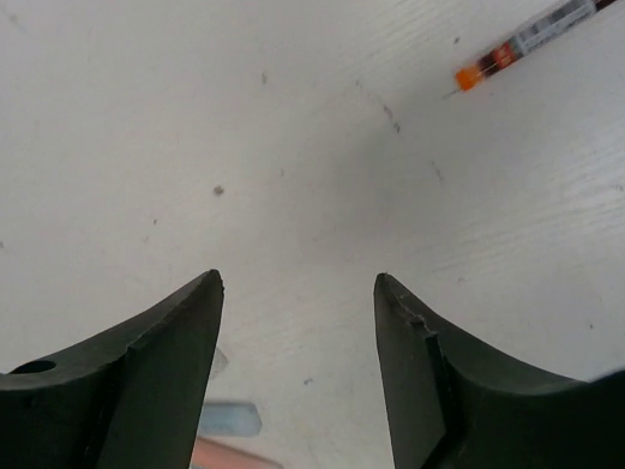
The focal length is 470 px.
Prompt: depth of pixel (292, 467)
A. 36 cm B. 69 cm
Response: A

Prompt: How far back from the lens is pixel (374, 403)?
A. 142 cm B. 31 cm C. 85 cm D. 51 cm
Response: B

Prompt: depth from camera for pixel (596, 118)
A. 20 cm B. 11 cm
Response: A

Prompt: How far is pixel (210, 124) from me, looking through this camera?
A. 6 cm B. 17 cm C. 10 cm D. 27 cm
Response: D

